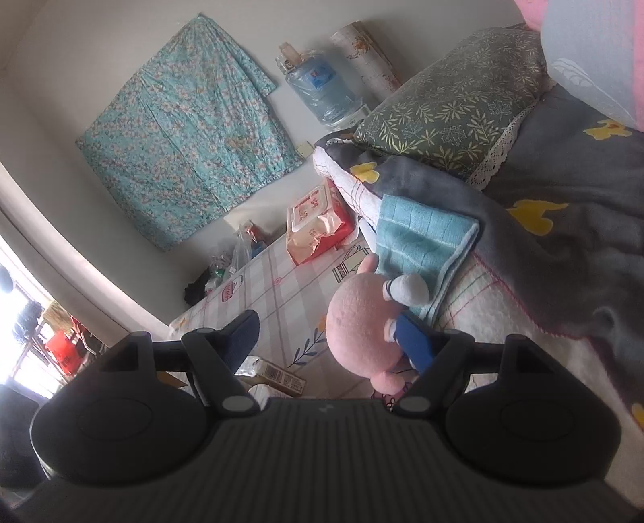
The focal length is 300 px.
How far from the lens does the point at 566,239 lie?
0.202 m

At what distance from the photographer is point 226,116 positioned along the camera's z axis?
174.2 centimetres

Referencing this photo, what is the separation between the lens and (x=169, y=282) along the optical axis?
1.992 m

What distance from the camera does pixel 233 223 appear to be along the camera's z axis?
2.114 m

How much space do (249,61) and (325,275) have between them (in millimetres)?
1685

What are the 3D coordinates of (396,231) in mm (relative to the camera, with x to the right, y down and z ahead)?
(75, -13, 316)

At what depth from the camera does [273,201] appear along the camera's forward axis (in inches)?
81.68

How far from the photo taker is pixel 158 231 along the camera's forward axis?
200.1cm

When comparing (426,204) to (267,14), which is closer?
(426,204)

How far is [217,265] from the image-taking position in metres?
2.008

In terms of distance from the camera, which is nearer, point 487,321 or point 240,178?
point 487,321

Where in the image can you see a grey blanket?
[564,225]

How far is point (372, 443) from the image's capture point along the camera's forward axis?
4.5 cm

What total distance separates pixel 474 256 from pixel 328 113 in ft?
5.398

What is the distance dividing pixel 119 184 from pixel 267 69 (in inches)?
52.10

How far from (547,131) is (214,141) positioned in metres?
1.904

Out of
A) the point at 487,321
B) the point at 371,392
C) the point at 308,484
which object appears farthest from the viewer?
the point at 371,392

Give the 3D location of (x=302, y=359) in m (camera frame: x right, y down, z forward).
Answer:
(-0.032, 0.159, 0.390)
